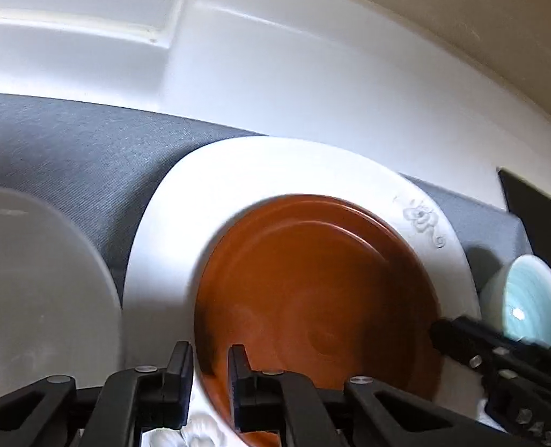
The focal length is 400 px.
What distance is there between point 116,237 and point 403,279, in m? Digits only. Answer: 0.161
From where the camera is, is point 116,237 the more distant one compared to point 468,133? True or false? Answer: False.
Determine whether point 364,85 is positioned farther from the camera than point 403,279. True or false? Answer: True.
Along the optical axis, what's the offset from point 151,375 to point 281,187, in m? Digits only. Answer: 0.109
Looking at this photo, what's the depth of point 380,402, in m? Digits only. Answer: 0.087
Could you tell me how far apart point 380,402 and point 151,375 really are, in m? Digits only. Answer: 0.059
